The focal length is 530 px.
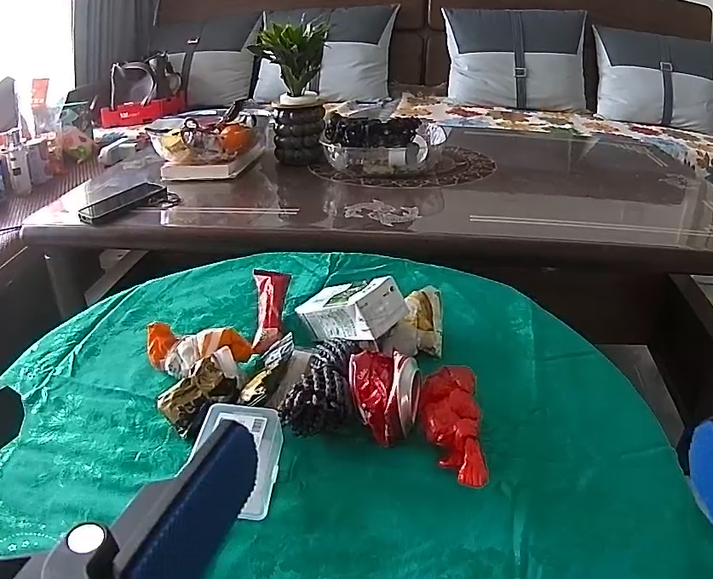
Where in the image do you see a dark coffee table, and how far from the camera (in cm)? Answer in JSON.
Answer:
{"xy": [473, 214], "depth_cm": 75.1}

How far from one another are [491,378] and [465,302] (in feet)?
0.461

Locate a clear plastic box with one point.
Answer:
(267, 453)

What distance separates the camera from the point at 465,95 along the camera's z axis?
6.380ft

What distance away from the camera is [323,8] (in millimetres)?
2046

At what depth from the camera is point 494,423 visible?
0.420 m

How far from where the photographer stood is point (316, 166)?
987 mm

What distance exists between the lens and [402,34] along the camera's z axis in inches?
80.32

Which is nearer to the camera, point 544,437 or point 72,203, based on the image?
point 544,437

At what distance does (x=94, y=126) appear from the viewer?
1.933 metres

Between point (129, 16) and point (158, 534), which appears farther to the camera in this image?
point (129, 16)

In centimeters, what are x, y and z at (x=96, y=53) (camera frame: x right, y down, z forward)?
(-123.7, -103.5, 200.5)

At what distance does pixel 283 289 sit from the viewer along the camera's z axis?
0.577 m

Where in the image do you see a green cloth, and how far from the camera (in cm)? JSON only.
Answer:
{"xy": [430, 572], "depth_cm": 30.2}

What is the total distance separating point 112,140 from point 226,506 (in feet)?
6.163

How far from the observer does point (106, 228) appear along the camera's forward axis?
775mm

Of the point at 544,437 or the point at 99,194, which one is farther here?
the point at 99,194

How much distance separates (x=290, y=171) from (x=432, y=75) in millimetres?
1368

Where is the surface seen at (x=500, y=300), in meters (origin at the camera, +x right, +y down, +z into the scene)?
(0.166, 0.013, 0.592)

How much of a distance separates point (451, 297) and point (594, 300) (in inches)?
22.78
